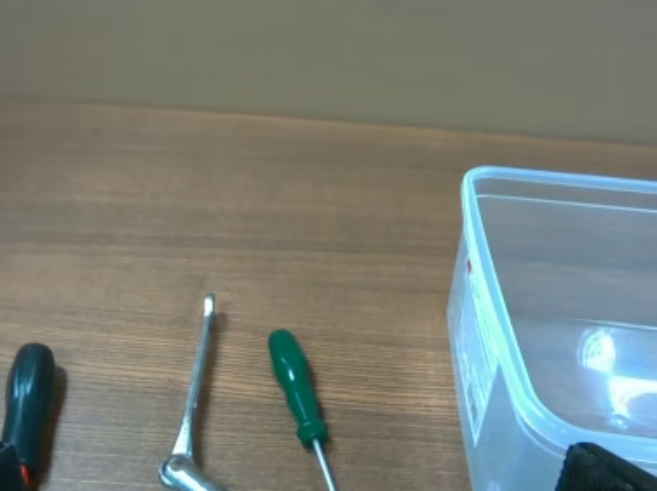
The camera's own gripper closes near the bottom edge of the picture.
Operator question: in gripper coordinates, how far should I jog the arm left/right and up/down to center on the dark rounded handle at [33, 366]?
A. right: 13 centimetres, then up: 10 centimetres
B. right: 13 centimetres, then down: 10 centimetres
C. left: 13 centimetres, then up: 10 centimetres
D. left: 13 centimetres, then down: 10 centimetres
D
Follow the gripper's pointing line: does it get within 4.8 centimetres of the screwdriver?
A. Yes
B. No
B
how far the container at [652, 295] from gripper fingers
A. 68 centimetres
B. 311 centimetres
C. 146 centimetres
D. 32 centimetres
D
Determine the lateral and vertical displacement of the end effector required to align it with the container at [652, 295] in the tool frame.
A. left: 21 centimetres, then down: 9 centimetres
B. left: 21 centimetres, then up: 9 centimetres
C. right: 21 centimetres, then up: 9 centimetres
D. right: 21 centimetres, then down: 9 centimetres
D
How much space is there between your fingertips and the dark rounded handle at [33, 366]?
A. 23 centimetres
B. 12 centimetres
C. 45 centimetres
A
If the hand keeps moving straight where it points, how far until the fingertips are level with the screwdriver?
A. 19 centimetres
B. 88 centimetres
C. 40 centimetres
A
